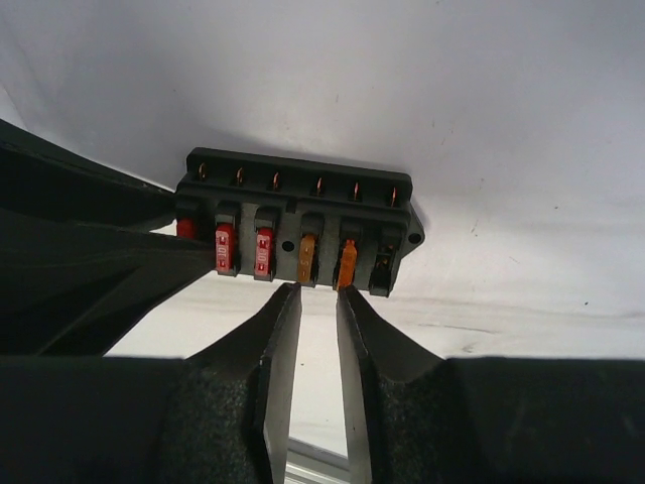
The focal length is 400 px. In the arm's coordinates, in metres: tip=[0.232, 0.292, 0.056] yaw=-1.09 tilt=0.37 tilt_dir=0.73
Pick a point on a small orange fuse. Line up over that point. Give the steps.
Small orange fuse: pixel (348, 259)
Going straight down, the gripper lands at: (314, 276)
Offset right in the picture ≈ 0.014 m
Offset up in the picture ≈ 0.010 m
Picture right, in the arm's axes = (cos(yaw), sin(yaw)) = (cos(-1.09), sin(-1.09)) = (0.462, -0.887)
Picture up, in the arm's axes = (-sin(yaw), cos(yaw)) = (0.887, 0.462)
Move = offset right × picture right + offset up × picture up = 0.014 × (0.462, -0.887) + 0.010 × (0.887, 0.462) = (0.015, -0.008) m
New position = tip + move = (0.232, 0.292) + (0.015, -0.008) = (0.247, 0.284) m
Length of the move = √(0.015² + (-0.008)²) = 0.017 m
Lined up before the move (within 0.02 m)? 0.017 < 0.02, so yes
